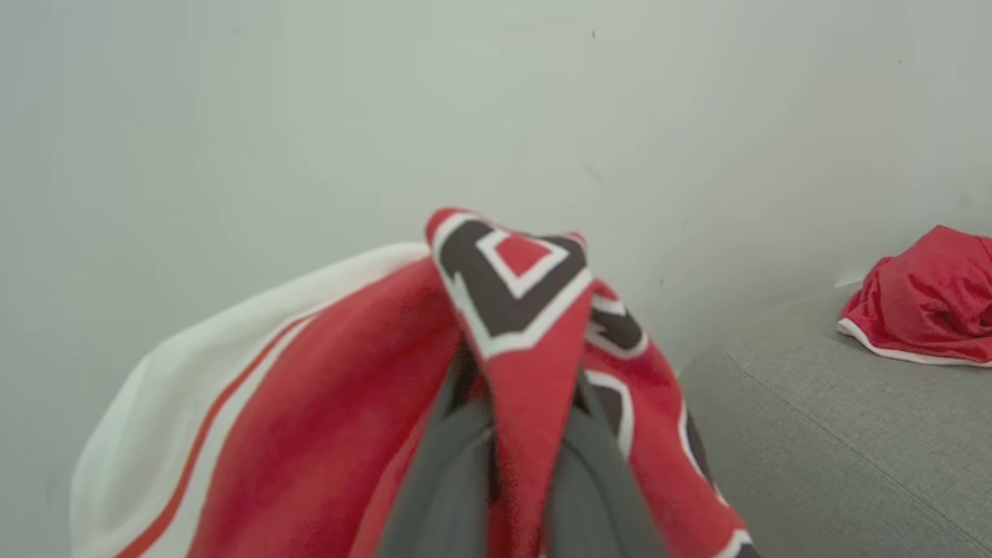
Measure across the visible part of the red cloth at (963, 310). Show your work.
Physical size ≈ 11.1 cm
Endpoints: (954, 363), (976, 236)
Size in pixels = √((976 - 954)² + (363 - 236)²) = 129 px
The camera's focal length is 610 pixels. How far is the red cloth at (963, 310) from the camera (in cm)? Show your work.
Distance from the camera = focal length · physical size / size in pixels = 610 · 11.1 / 129 = 52.5 cm
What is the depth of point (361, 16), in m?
0.550
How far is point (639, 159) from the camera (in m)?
0.756
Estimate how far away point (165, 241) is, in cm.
54.4
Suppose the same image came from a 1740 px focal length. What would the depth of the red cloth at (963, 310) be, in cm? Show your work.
Distance from the camera = focal length · physical size / size in pixels = 1740 · 11.1 / 129 = 149.7 cm
